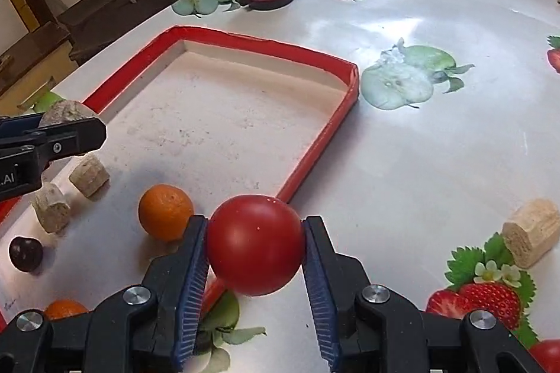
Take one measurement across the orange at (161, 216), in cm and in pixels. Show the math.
True size ~ 3.4 cm
Endpoints: (152, 236), (176, 187)
Size in pixels = sqrt((176 - 152)**2 + (236 - 187)**2) = 55 px
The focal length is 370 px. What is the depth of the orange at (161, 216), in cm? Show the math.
Depth = focal length * true size / size in pixels = 370 * 3.4 / 55 = 22.9 cm
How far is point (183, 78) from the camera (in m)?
0.338
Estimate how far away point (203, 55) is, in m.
0.356
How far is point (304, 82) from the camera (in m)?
0.294
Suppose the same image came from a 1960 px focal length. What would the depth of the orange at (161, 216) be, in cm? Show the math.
Depth = focal length * true size / size in pixels = 1960 * 3.4 / 55 = 121.2 cm
